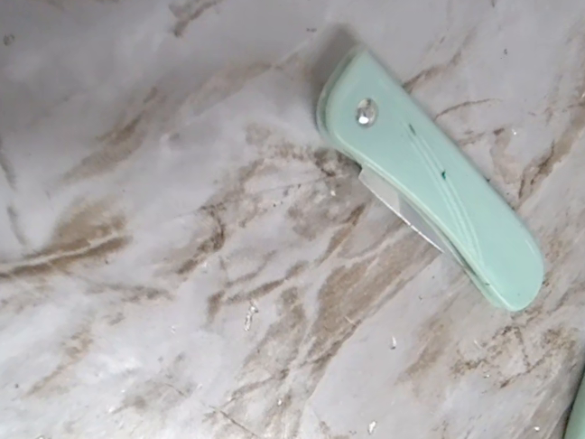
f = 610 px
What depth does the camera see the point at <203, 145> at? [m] 0.157 m
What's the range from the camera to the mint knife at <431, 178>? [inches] 7.0 in
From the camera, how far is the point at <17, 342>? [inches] 5.5 in
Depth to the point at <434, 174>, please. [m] 0.178 m
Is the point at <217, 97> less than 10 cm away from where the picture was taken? No
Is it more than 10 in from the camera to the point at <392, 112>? No
